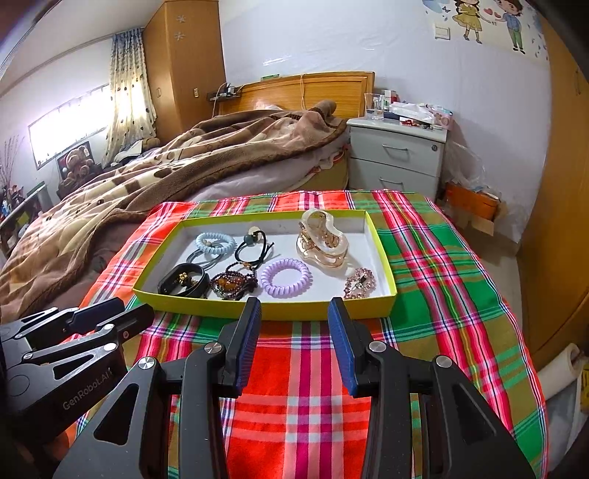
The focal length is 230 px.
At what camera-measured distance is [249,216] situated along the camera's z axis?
31.2 cm

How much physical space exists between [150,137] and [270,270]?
2614mm

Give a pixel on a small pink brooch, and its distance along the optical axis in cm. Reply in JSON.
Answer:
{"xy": [360, 282], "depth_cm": 22.5}

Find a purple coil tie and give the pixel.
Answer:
[285, 276]

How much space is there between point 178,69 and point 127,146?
3.382 ft

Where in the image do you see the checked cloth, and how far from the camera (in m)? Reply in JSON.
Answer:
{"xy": [441, 265], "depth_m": 0.237}

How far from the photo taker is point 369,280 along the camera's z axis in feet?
0.755

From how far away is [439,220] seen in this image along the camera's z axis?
0.313 meters

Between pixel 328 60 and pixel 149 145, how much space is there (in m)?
1.879

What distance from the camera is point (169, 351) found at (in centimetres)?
18.1

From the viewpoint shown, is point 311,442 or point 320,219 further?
point 320,219

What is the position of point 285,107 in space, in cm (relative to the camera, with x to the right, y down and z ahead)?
(-4.7, -96.3, 135.4)

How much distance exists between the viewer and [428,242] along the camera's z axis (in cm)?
27.7

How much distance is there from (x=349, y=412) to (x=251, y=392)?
78mm

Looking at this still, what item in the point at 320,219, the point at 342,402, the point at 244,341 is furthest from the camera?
the point at 320,219

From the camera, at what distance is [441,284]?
0.708ft

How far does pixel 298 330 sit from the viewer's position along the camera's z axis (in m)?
0.199

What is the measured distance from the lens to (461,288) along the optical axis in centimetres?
20.7

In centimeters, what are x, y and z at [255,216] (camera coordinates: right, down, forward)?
(-5.2, -4.4, 31.2)
